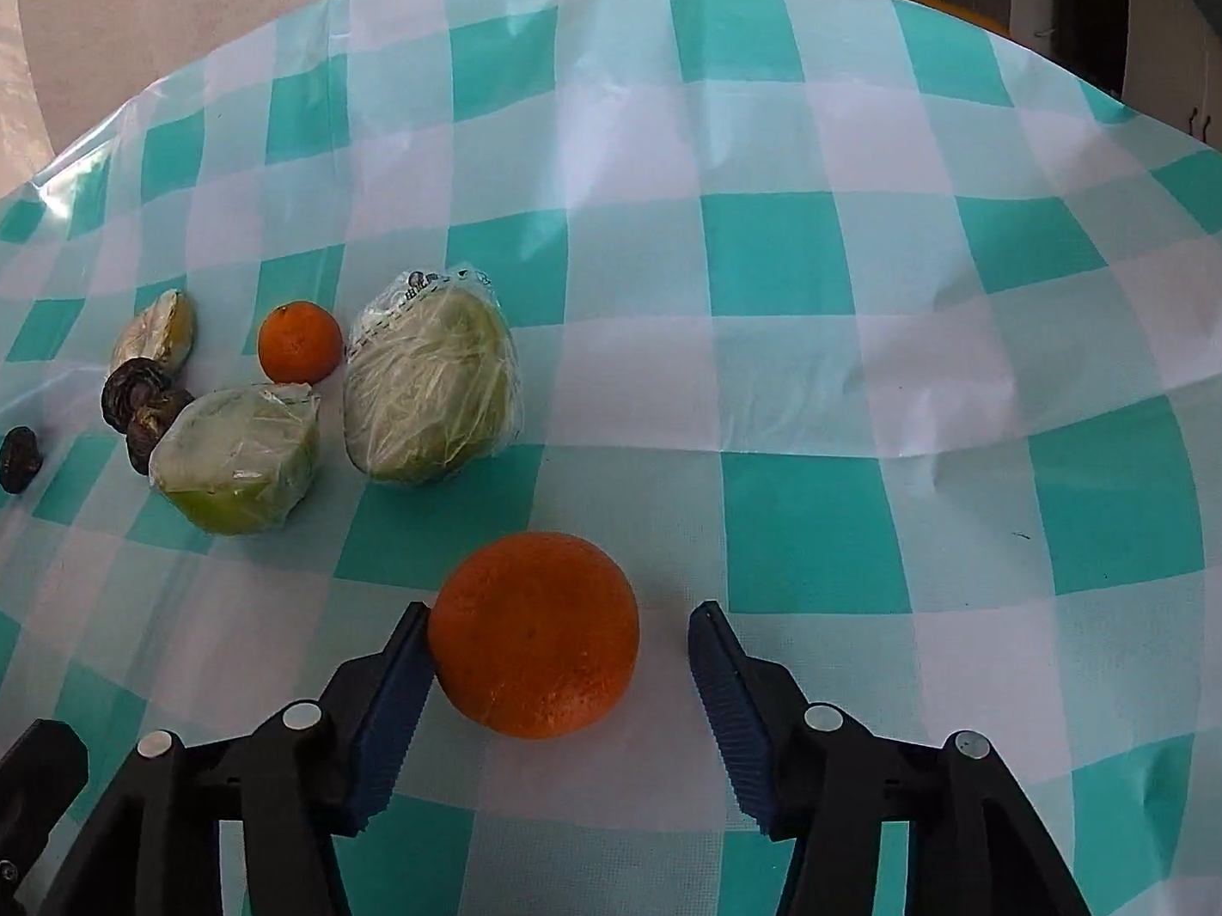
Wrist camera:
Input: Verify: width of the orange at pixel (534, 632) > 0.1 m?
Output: No.
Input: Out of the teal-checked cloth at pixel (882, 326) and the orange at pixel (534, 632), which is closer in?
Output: The orange is nearer the lens.
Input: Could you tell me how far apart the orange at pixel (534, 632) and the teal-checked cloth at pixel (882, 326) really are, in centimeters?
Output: roughly 17 cm
